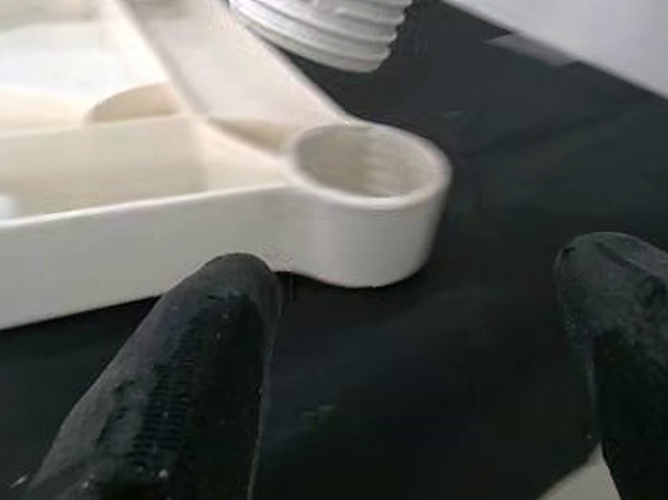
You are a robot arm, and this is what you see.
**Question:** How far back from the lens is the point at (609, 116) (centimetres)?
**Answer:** 39.0 cm.

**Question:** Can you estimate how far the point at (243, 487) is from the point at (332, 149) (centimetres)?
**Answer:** 16.6 cm.

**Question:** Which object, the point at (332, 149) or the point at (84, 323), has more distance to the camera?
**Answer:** The point at (332, 149).

